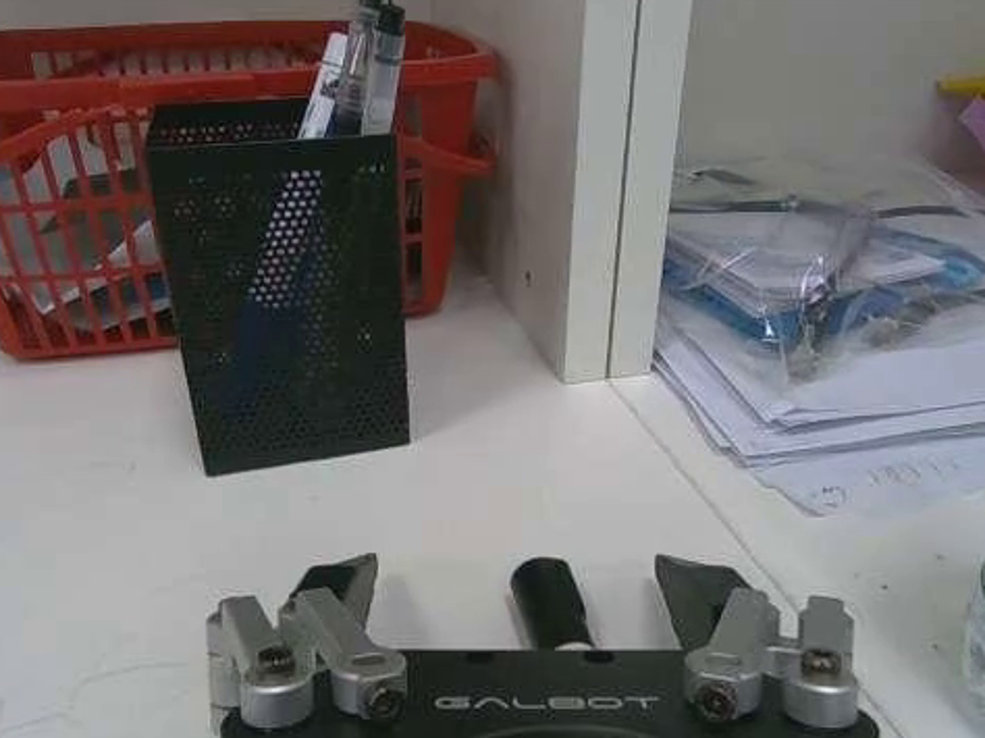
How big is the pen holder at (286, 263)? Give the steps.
Actual size ≈ 12.6 cm
Opposite edges: (264, 103), (313, 457)
Size in the image = sqrt((313 - 264)^2 + (457 - 103)^2) = 357 px
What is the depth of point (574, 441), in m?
0.291
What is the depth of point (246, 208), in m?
0.234
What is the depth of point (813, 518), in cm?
25.2
